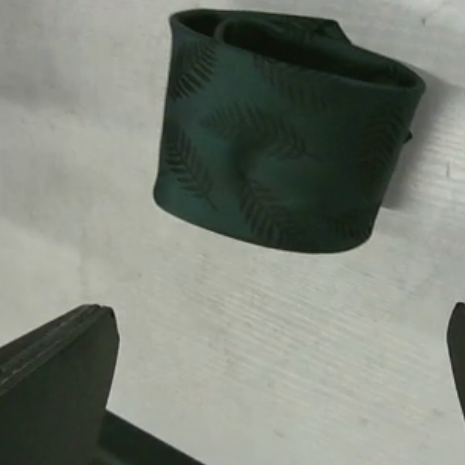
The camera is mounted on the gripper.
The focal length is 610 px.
Input: Tell me if the dark green leaf-printed fabric necktie would slide into a 0.2 m opening without touching the sides.
Output: yep
Input: How much distance separates the camera from the dark green leaf-printed fabric necktie, in m? Roughly is fine.
Output: about 0.20 m
